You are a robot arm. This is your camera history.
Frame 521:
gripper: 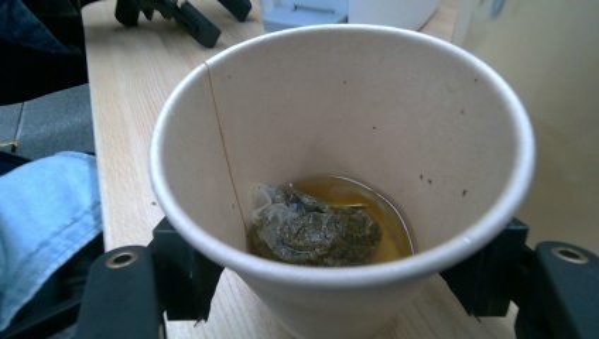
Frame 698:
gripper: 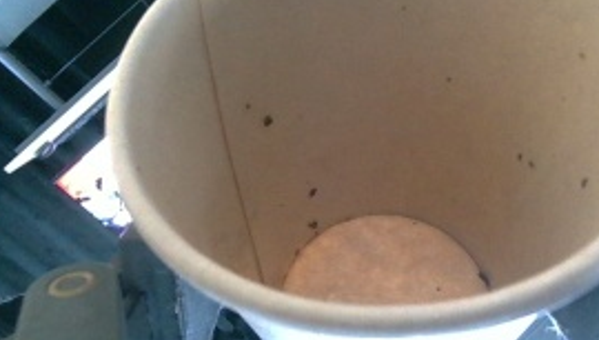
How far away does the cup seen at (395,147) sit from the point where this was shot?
Maybe 13.7 cm.
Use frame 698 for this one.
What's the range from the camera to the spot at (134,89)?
Its depth is about 7.0 cm.
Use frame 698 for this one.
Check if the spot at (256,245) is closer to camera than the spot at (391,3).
Nope.
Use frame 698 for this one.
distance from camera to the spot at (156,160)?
That's 7.3 cm.
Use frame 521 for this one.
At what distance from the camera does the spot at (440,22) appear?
That's 29.9 cm.
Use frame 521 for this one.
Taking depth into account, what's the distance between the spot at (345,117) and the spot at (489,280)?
approx 6.8 cm
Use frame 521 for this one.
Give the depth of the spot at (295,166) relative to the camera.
About 13.5 cm from the camera.
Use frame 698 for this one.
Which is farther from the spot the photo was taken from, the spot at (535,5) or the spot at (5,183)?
Probably the spot at (5,183).
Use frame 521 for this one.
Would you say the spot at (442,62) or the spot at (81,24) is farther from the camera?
The spot at (81,24) is the more distant one.
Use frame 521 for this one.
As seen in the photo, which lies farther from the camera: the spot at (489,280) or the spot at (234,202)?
Looks like the spot at (234,202).
